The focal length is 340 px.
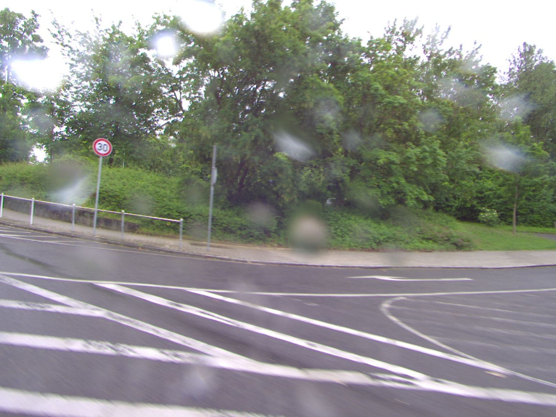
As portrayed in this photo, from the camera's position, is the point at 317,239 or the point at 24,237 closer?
the point at 24,237

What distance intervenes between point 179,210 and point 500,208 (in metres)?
41.1

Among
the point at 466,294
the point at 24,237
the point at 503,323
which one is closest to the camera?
the point at 503,323

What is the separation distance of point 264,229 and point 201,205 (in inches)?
127

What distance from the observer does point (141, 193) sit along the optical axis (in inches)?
603

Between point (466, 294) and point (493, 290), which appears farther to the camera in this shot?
point (493, 290)

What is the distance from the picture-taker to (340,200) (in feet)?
77.3

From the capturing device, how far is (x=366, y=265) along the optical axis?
12.4 meters

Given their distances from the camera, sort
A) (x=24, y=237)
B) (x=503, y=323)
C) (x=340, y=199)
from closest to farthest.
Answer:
(x=503, y=323) → (x=24, y=237) → (x=340, y=199)

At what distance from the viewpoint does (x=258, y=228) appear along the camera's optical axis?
15838 millimetres

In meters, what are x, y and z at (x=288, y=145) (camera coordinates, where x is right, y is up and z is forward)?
(0.51, 3.00, 16.95)

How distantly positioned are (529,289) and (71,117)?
24.5 m

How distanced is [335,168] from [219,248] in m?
10.1

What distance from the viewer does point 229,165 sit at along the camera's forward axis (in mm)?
14946

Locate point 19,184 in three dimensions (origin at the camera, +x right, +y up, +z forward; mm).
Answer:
(-13709, 1207, 18111)

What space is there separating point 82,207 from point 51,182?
9.05 ft

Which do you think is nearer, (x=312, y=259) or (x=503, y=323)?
(x=503, y=323)

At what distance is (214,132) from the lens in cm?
1420

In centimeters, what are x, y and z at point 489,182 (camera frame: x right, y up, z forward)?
(2686, 310, 4394)

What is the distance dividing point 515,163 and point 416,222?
42.8ft

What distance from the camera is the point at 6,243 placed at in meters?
8.98

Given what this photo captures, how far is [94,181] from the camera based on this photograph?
16.1 m

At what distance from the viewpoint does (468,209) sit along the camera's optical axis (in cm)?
4423
